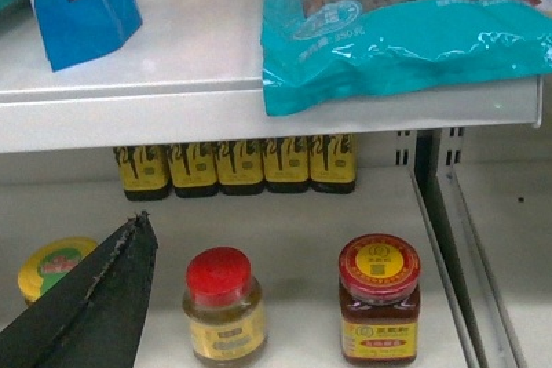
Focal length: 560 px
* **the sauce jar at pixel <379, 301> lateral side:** right
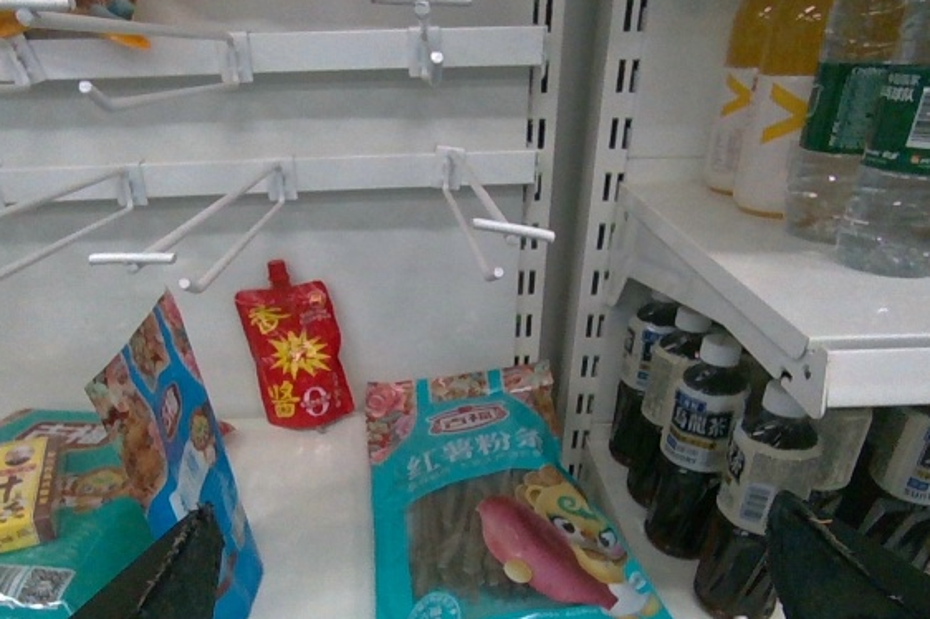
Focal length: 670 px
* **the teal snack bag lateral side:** right
